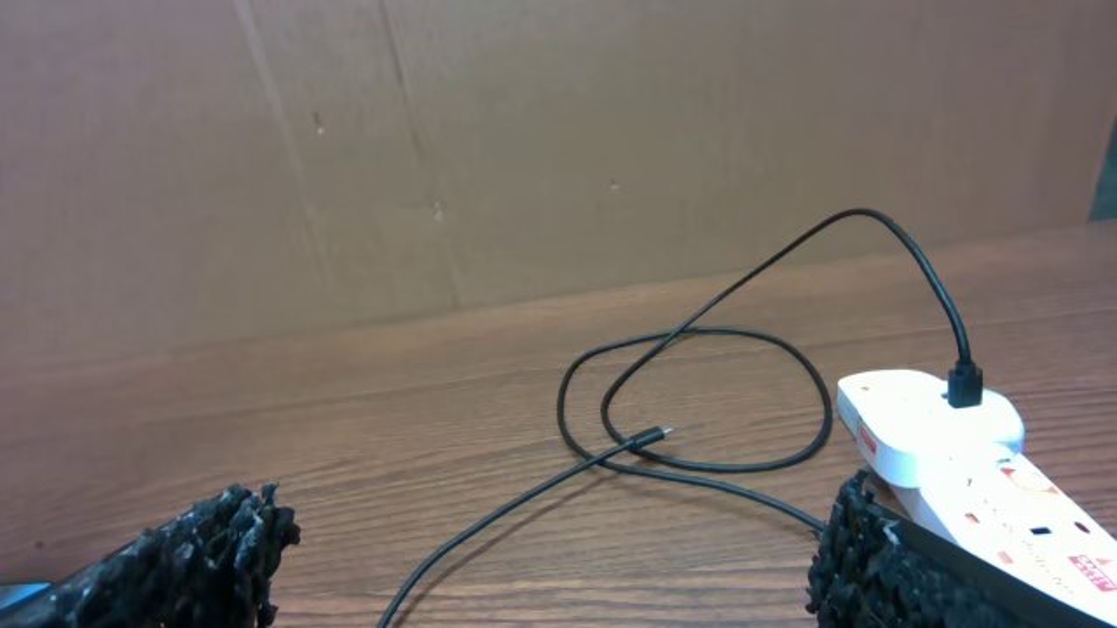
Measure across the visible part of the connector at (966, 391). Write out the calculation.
True size ≈ 2.2 cm
Edge pixels: (966, 363), (966, 407)
Size in the image = 407 - 363 = 44 px
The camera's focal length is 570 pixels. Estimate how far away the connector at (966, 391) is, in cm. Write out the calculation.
Depth = focal length · true size / size in the image = 570 · 2.2 / 44 = 28.5 cm
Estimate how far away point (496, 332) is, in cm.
57.8
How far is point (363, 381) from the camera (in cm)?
53.8
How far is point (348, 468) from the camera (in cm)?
42.0
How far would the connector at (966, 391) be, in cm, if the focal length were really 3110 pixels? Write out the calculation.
Depth = focal length · true size / size in the image = 3110 · 2.2 / 44 = 155.5 cm
